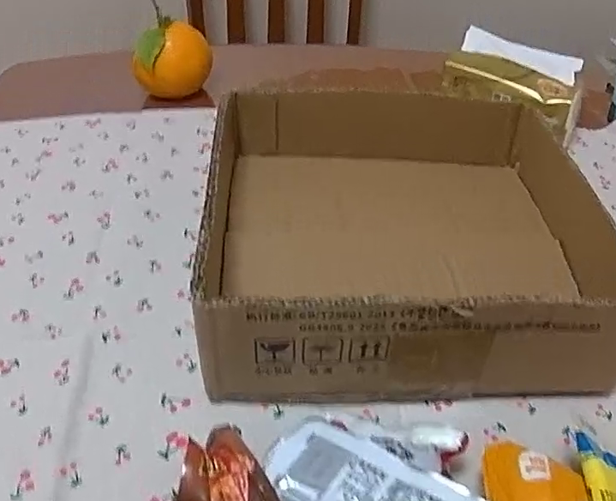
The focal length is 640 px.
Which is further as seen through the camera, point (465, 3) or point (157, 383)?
point (465, 3)

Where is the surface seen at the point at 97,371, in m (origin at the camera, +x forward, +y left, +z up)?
(0.351, 0.122, -0.068)

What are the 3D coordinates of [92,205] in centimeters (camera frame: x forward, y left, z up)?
(47.5, 16.5, 3.8)

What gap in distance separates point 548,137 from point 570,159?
40mm

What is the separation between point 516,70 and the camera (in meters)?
0.577

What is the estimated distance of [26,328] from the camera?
1.225 ft

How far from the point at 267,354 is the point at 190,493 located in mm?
80

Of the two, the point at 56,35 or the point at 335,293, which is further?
the point at 56,35

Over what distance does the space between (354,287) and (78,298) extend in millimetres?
178

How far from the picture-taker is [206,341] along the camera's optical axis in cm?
30.6

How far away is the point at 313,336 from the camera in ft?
1.006

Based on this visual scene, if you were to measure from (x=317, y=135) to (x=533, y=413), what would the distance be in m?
0.274

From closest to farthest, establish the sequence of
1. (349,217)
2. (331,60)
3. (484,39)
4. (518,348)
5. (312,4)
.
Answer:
1. (518,348)
2. (349,217)
3. (484,39)
4. (331,60)
5. (312,4)

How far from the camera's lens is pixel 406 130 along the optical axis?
509 millimetres

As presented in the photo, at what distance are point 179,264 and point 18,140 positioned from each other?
0.255 m

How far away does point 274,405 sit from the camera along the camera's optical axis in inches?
13.42

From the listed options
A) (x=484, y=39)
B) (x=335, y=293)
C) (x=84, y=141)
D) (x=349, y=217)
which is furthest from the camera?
(x=484, y=39)

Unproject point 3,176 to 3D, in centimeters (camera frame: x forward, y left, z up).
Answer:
(51.0, 26.1, 7.3)

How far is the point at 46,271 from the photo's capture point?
0.416 m

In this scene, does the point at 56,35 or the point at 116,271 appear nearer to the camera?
the point at 116,271

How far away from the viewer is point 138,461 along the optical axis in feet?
1.009

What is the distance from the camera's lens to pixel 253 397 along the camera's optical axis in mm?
336

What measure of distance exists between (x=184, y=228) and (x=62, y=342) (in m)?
0.130
